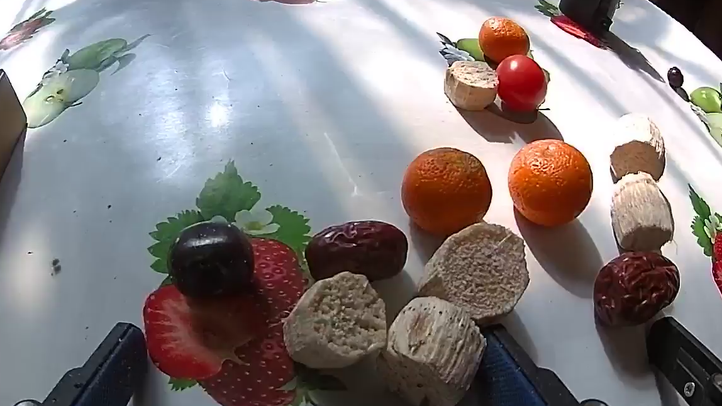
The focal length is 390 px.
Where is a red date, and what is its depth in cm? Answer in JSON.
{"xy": [363, 247], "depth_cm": 11.1}
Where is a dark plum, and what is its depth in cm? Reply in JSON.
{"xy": [212, 253], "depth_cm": 10.9}
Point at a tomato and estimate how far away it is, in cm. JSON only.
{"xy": [520, 77], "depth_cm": 16.3}
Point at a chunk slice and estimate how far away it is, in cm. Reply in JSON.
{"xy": [433, 353], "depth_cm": 8.4}
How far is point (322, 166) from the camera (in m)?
0.154
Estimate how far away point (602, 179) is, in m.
0.153
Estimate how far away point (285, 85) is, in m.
0.186
